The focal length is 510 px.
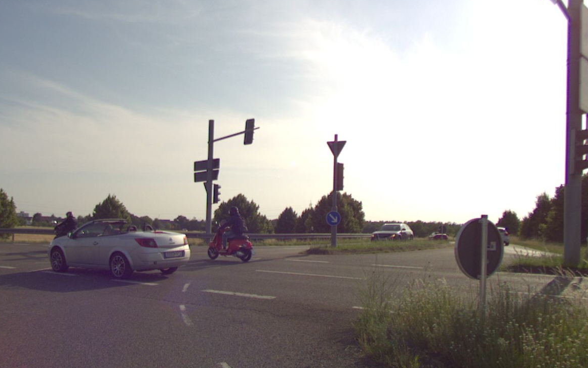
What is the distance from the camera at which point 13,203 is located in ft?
157

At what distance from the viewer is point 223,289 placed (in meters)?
9.87

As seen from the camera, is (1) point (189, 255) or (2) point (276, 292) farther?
(1) point (189, 255)

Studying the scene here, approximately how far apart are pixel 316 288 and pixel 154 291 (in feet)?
10.7

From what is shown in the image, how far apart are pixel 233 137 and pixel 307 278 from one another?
58.6 feet

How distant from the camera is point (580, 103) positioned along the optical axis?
558 inches

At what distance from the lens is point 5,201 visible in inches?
1852

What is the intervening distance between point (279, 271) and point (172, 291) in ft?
14.6

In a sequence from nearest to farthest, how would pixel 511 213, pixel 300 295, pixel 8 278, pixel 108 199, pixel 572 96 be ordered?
pixel 300 295, pixel 8 278, pixel 572 96, pixel 108 199, pixel 511 213

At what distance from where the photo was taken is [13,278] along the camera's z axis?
1129 cm

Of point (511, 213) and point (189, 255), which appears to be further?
point (511, 213)

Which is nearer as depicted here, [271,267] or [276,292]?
[276,292]

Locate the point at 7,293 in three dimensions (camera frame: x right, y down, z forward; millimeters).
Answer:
(-5562, 2065, 9059)

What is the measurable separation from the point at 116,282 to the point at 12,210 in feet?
142

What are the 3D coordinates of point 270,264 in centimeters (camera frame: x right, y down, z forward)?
(-77, 242, 1572)

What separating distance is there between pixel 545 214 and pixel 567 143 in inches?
2305

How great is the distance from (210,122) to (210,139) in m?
0.97

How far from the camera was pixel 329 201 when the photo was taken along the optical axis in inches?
2750

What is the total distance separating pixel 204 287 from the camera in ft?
33.6

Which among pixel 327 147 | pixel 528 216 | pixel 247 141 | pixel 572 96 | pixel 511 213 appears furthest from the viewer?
pixel 511 213

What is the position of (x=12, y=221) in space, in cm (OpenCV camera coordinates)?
(-2850, 363, 4763)

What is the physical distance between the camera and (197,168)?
31239mm

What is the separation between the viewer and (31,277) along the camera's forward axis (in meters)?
11.8
